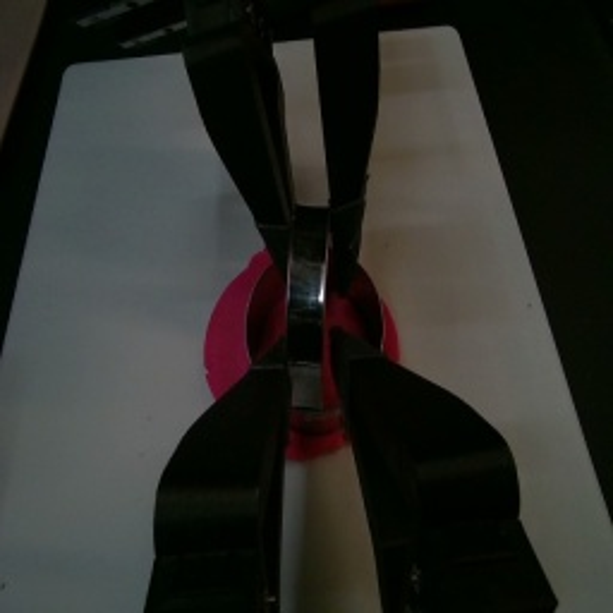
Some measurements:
does the spot at pixel (x=310, y=575) sit further than 20 centimeters away from the lens
Answer:
nope
Camera distance of the spot at pixel (x=425, y=53)? Tell me briefly.
Answer:
Roughly 22.2 centimeters from the viewpoint.
Need depth of the spot at pixel (x=458, y=312) from the camera. Tell me briefly.
Answer:
17.5 centimeters.
Can you tell me whether the spot at pixel (x=415, y=539) or the spot at pixel (x=317, y=475) is closer to the camera? Tell me briefly.
Answer:
That's the spot at pixel (x=415, y=539).
